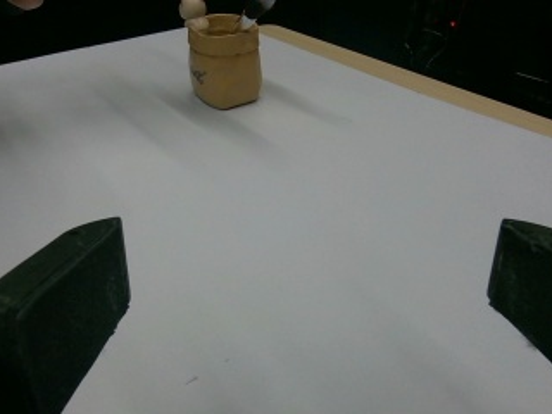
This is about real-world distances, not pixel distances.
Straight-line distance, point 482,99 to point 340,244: 33 centimetres.
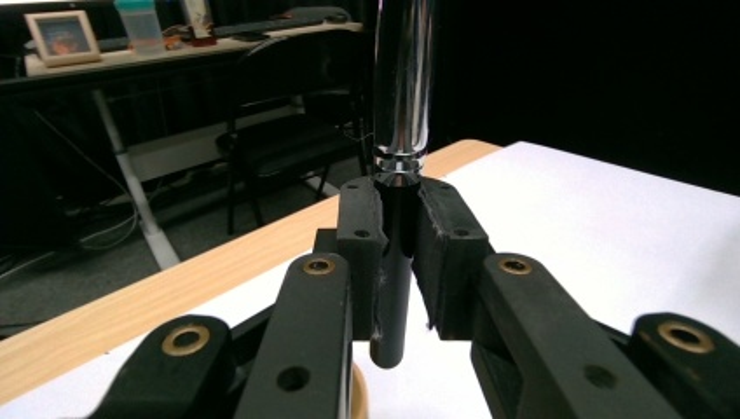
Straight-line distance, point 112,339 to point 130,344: 4 centimetres.
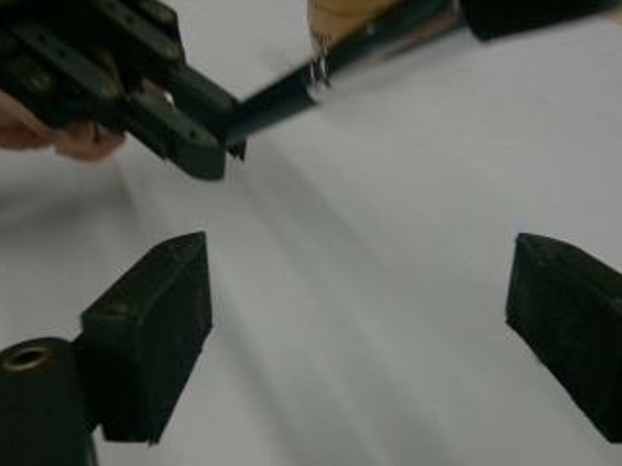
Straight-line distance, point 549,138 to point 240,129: 21 centimetres.
